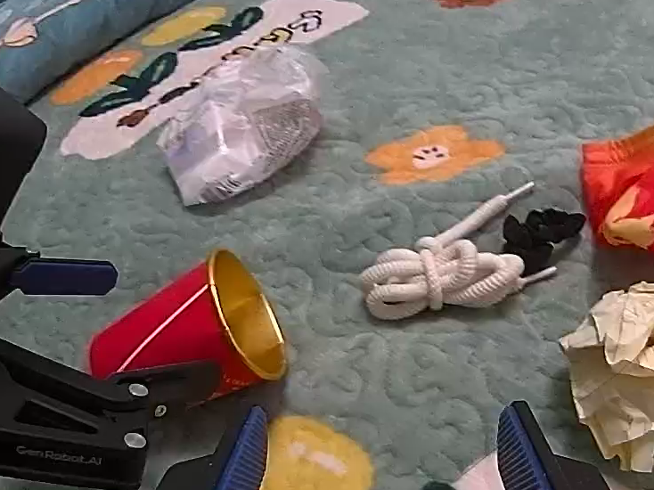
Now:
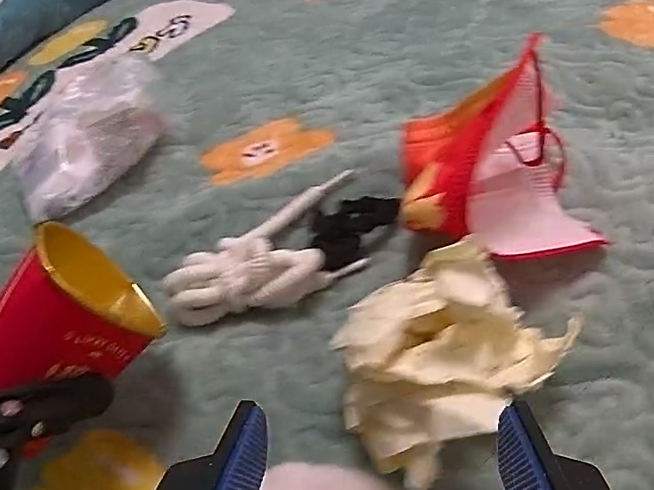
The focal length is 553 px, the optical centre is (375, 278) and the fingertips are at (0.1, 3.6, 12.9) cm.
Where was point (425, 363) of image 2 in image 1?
out of view
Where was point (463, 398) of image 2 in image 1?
out of view
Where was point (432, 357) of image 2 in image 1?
out of view
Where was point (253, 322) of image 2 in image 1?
[451, 319]
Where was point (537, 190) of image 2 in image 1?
out of view
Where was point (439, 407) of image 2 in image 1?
out of view
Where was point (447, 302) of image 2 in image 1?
out of view
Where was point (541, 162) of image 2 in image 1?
out of view
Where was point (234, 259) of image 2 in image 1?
[437, 258]
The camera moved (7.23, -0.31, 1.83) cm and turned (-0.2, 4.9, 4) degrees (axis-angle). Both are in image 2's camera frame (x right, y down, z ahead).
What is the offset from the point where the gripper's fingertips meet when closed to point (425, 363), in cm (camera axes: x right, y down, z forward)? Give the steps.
Match in image 1: out of view, so can't triangulate
Depth ~ 15.9 cm
Right of the camera = (x - centre x) * depth / focal length = (425 - 375) * 15.9 / 553 = 1.4 cm
Down from the camera = (y - centre y) * depth / focal length = (363 - 278) * 15.9 / 553 = 2.4 cm
From the fingertips = (right, down, depth) - fingertips = (1.4, 2.4, 15.9) - (0.1, 3.6, 12.9) = (1.3, -1.2, 3.0) cm
Would closing now pinch that exact spot? no
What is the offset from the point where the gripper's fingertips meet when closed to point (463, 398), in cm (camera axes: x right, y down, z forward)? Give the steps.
Match in image 1: out of view, so can't triangulate
Depth ~ 15.2 cm
Right of the camera = (x - centre x) * depth / focal length = (463 - 375) * 15.2 / 553 = 2.4 cm
Down from the camera = (y - centre y) * depth / focal length = (398 - 278) * 15.2 / 553 = 3.3 cm
From the fingertips = (right, down, depth) - fingertips = (2.4, 3.3, 15.2) - (0.1, 3.6, 12.9) = (2.3, -0.3, 2.3) cm
Would closing now pinch that exact spot? no
